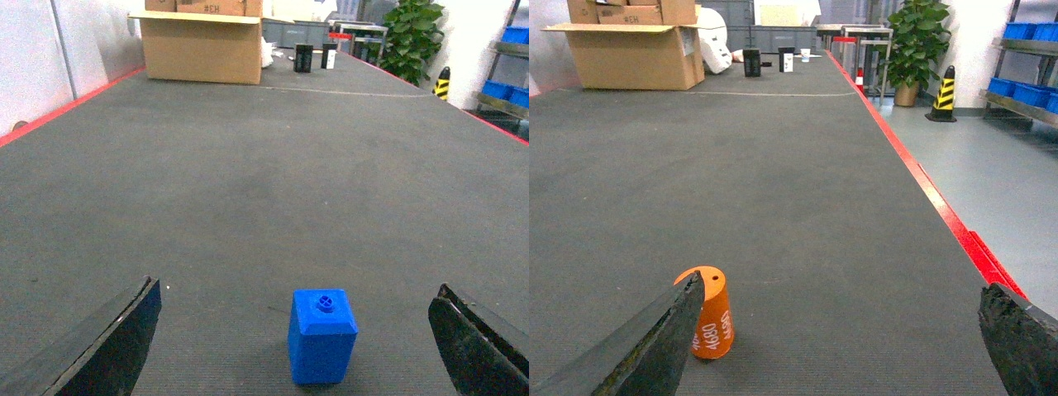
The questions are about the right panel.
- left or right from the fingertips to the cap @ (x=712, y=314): Left
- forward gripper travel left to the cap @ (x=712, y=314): 0.120 meters
